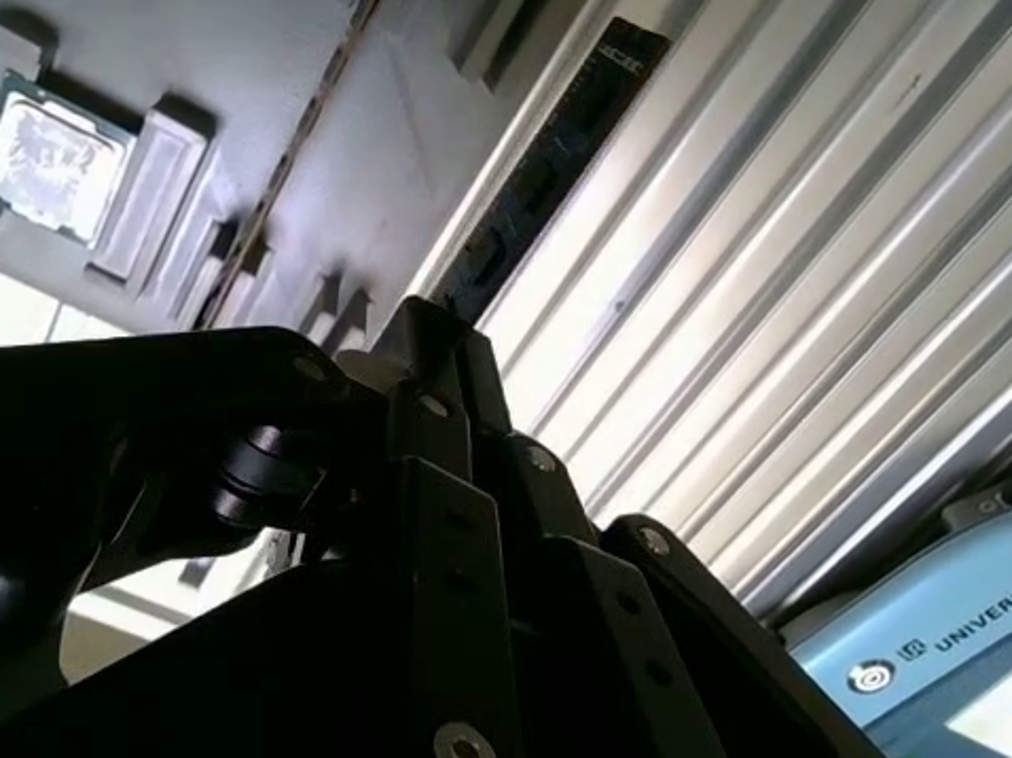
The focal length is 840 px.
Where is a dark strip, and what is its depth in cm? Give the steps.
Location: (551, 166)
Edges: (452, 309), (643, 29)
Apparent span = sqrt((643 - 452)^2 + (309 - 29)^2) = 339 px
True span ≈ 5.6 cm
Distance = focal length * true span / apparent span = 840 * 5.6 / 339 = 13.9 cm
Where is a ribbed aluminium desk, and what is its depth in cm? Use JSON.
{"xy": [822, 197], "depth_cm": 25.6}
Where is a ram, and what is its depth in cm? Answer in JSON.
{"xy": [327, 85], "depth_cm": 23.1}
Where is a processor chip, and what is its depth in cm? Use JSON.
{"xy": [49, 166], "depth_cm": 23.1}
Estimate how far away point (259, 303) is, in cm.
26.5
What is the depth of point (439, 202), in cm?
25.0
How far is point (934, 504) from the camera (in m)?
0.316
